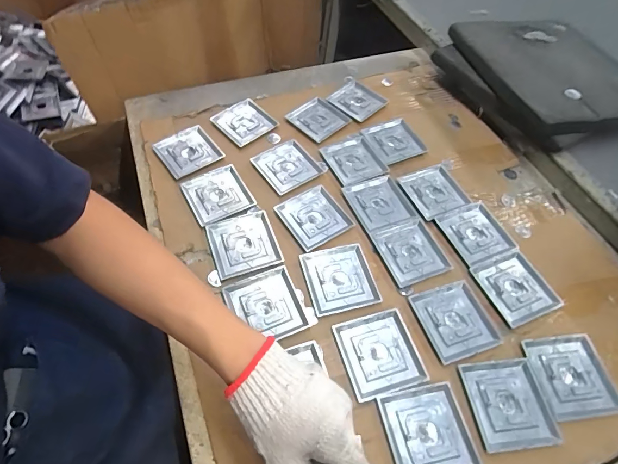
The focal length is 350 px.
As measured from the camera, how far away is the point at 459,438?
0.399 meters

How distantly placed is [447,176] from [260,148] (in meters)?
0.319

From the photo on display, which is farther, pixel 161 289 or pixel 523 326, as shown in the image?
pixel 523 326

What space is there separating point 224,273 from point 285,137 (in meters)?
0.279

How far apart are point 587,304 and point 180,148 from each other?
65.1 centimetres

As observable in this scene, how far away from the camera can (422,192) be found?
0.581 m

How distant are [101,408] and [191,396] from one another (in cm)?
10.0

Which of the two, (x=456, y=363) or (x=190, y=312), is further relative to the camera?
(x=456, y=363)

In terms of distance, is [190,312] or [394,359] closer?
[190,312]

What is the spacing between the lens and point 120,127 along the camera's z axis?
0.580 metres

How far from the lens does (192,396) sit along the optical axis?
391 millimetres

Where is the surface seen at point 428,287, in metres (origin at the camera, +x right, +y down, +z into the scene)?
(0.159, 0.075, 0.492)

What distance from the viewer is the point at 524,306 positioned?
0.495m

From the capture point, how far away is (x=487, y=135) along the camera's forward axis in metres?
0.672

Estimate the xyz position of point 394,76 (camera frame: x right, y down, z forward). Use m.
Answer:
(0.172, -0.320, 0.733)

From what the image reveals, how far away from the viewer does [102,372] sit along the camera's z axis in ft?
1.308

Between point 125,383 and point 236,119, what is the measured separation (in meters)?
0.448

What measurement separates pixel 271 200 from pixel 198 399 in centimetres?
28.7

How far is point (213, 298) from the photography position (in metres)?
0.336

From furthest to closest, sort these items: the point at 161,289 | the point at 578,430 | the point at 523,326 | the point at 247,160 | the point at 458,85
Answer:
the point at 458,85 → the point at 247,160 → the point at 523,326 → the point at 578,430 → the point at 161,289

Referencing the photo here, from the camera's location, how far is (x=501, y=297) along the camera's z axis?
49.7 centimetres

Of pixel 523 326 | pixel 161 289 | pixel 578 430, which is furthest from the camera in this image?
pixel 523 326

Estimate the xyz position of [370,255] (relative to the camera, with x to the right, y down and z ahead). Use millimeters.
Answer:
(87, 34, 513)
